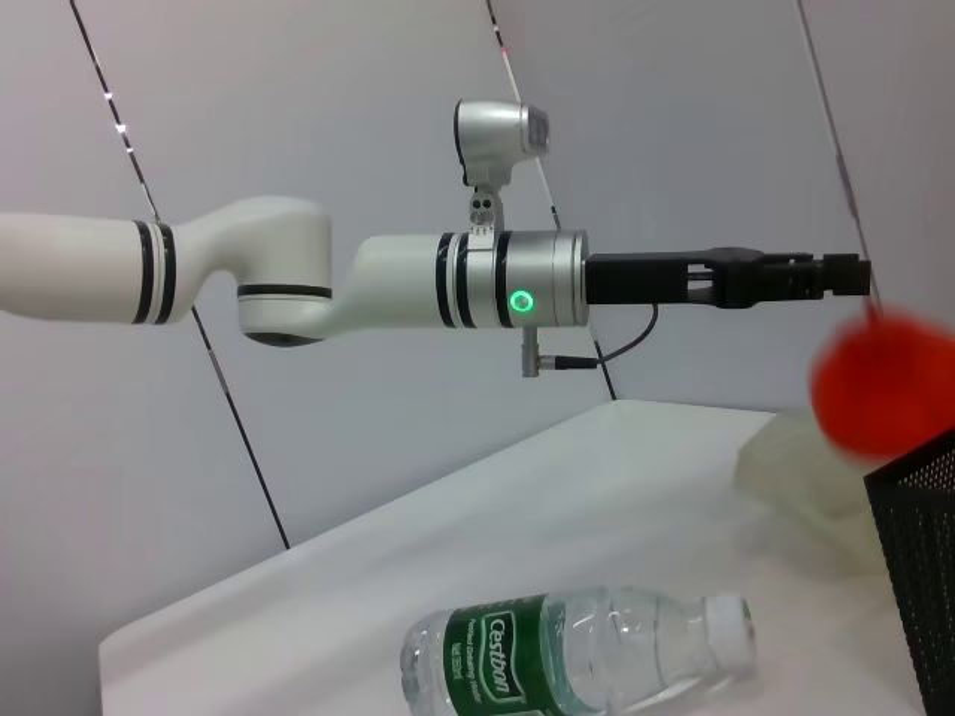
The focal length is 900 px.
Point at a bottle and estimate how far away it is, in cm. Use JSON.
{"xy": [605, 649], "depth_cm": 43.4}
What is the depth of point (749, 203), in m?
0.748
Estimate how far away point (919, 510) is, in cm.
33.8
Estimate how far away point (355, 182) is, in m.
0.935
